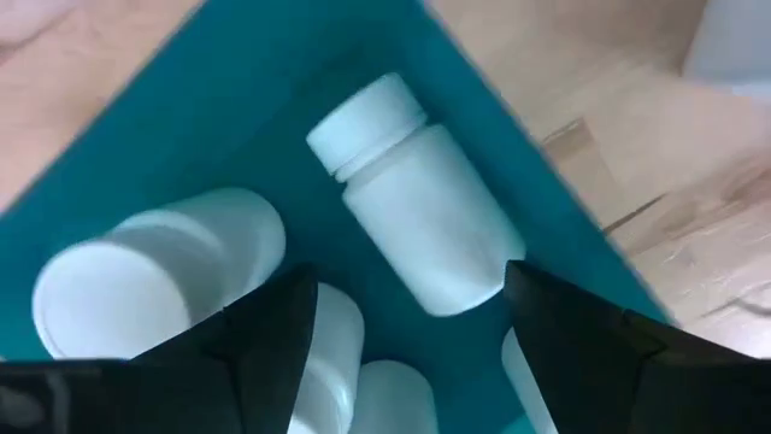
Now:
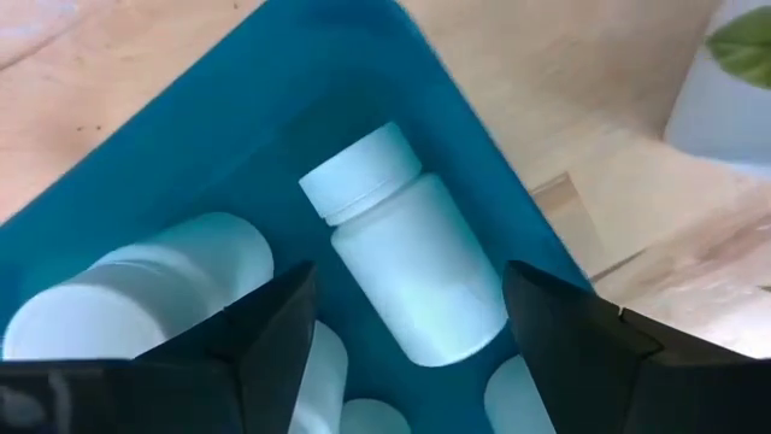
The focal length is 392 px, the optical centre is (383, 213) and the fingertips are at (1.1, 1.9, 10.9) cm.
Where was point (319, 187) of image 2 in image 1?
[326, 139]
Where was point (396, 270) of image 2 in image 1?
[406, 218]
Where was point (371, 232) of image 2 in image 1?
[379, 182]
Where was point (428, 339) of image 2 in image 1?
[441, 289]
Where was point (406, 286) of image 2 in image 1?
[417, 236]
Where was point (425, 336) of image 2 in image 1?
[438, 287]
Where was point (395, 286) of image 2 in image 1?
[405, 237]
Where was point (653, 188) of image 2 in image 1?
[673, 128]
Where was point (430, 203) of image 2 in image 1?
[437, 152]
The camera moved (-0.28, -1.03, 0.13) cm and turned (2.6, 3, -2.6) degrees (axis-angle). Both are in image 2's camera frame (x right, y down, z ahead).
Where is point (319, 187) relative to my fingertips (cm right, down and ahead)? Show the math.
In image 1: (326, 139)
Lens distortion: small
Without the rotation = (326, 139) rotated by (-2.6, -3, 2.6) degrees = (308, 154)
Disparity in y = 154 - 187 = -33 px
Pixels from centre = 154 - 213 = -59 px
Depth = (focal length * move down - pixels from centre * move ahead) / disparity = (392 * (-1.03) - (-59) * 0.13) / (-33) = (-403.76 - (-7.67)) / (-33) = -396.09 / (-33) = 12.0 cm
Right of the camera = (x - centre x) * depth / focal length = (319 - 383) * 12.0 / 392 = -2.0 cm
Down from the camera = (y - centre y) * depth / focal length = (187 - 213) * 12.0 / 392 = -0.8 cm
From the fingertips = (right, down, depth) - fingertips = (-2.0, -0.8, 12.0) - (1.1, 1.9, 10.9) = (-3.1, -2.7, 1.1) cm
If I closed now, would that point be between the fingertips? no
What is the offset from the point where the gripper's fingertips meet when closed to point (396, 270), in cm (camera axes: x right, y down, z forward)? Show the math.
In image 1: (406, 218)
Lens distortion: small
Without the rotation = (406, 218) rotated by (-2.6, -3, 2.6) degrees = (385, 236)
Disparity in y = 236 - 270 = -34 px
Pixels from centre = 236 - 213 = 23 px
Depth = (focal length * move down - pixels from centre * move ahead) / disparity = (392 * (-1.03) - 23 * 0.13) / (-34) = (-403.76 - 2.99) / (-34) = -406.75 / (-34) = 12.0 cm
Right of the camera = (x - centre x) * depth / focal length = (396 - 383) * 12.0 / 392 = 0.4 cm
Down from the camera = (y - centre y) * depth / focal length = (270 - 213) * 12.0 / 392 = 1.7 cm
From the fingertips = (right, down, depth) - fingertips = (0.4, 1.7, 12.0) - (1.1, 1.9, 10.9) = (-0.7, -0.2, 1.1) cm
If I closed now, would that point be between the fingertips? maybe
